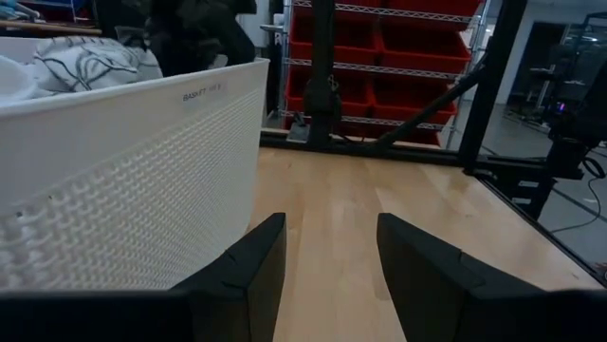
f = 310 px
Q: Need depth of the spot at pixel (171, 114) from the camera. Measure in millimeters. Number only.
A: 146
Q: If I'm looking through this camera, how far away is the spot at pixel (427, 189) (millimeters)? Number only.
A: 595
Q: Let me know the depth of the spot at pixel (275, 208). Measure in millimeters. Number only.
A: 464
